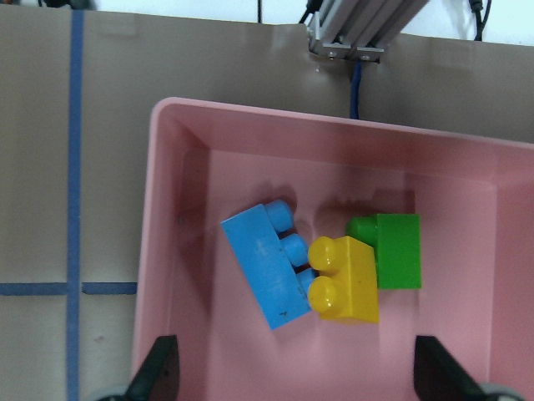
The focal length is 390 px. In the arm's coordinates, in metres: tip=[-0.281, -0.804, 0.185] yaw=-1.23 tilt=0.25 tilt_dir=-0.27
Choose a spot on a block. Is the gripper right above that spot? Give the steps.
Block: at (394, 237)
Spot straight below the gripper: (259, 291)
Gap right in the image ≈ 0.115 m
Gap up in the image ≈ 0.041 m
Image right, in the arm's axes = (cos(yaw), sin(yaw)) = (cos(-1.23), sin(-1.23)) = (0.334, -0.942)
Image up, in the arm's axes = (-sin(yaw), cos(yaw)) = (0.942, 0.334)
Move = gap right × image right + gap up × image up = 0.115 × (0.334, -0.942) + 0.041 × (0.942, 0.334) = (0.077, -0.095) m
Target = tip + move = (-0.281, -0.804) + (0.077, -0.095) = (-0.204, -0.899) m
Distance to move = √(0.077² + (-0.095)²) = 0.122 m
Lined up (within 0.02 m)? 0.122 ≥ 0.02, so no
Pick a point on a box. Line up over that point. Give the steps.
Box: at (223, 159)
Spot straight below the gripper: (259, 291)
Gap right in the image ≈ -0.027 m
Gap up in the image ≈ 0.112 m
Image right, in the arm's axes = (cos(yaw), sin(yaw)) = (cos(-1.23), sin(-1.23)) = (0.334, -0.942)
Image up, in the arm's axes = (-sin(yaw), cos(yaw)) = (0.942, 0.334)
Move = gap right × image right + gap up × image up = -0.027 × (0.334, -0.942) + 0.112 × (0.942, 0.334) = (0.096, 0.063) m
Target = tip + move = (-0.281, -0.804) + (0.096, 0.063) = (-0.185, -0.741) m
Distance to move = √(0.096² + 0.063²) = 0.115 m
Lined up to begin with (within 0.02 m)? 0.115 ≥ 0.02, so no
